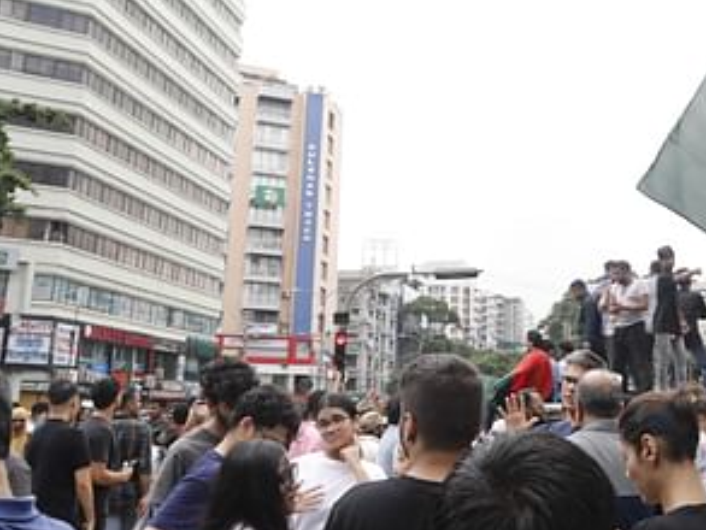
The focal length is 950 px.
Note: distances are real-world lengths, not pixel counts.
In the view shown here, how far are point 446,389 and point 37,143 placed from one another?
4443 centimetres

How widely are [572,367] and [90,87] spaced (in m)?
43.2

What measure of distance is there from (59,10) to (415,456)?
46.5 metres

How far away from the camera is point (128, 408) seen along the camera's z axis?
48.7ft

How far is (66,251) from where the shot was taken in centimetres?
4473

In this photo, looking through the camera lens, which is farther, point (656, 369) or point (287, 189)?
point (287, 189)

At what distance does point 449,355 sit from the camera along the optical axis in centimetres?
351

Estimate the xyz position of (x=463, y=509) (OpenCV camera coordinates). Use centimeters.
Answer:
(21, 42, 174)

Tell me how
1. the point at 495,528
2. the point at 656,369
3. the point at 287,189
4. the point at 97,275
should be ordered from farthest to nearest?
the point at 287,189 > the point at 97,275 > the point at 656,369 > the point at 495,528

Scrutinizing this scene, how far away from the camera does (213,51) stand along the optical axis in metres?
59.5

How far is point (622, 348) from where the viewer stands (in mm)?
8701

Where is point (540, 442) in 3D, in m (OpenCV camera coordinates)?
(0.36, 0.32, 1.80)

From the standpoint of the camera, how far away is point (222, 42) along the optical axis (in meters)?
60.7

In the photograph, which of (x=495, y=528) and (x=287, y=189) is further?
(x=287, y=189)

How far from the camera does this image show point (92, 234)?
4705cm

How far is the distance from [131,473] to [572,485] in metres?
7.83

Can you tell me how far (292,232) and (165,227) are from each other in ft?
80.6

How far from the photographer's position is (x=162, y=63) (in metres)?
53.5

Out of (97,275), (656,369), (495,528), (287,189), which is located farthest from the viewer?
(287,189)

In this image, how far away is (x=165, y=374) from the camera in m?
55.8

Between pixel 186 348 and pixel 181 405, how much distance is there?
4168 cm

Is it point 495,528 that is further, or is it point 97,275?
point 97,275

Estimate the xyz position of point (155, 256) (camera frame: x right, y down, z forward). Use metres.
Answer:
(-10.25, -0.76, 53.38)
